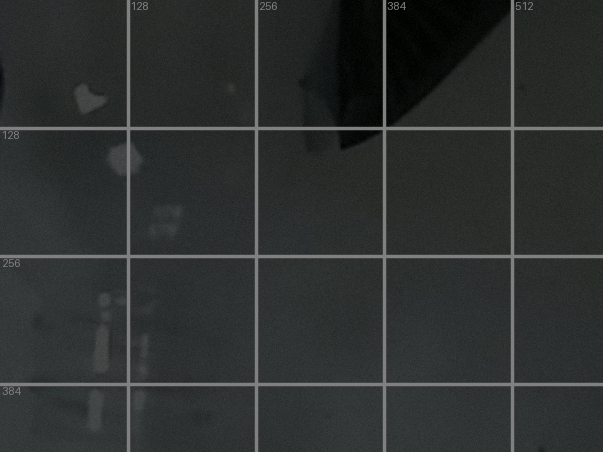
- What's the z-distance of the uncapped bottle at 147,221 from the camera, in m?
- 0.128 m
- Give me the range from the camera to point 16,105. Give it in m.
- 0.129 m
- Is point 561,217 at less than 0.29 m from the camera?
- yes
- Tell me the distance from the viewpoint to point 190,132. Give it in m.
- 0.130 m
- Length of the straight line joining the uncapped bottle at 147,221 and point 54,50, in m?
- 0.026 m
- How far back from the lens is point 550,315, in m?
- 0.136 m
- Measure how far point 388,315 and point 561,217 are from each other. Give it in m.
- 0.027 m
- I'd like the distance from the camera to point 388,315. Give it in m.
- 0.133 m
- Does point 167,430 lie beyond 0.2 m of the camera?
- no
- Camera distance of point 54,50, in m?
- 0.131 m
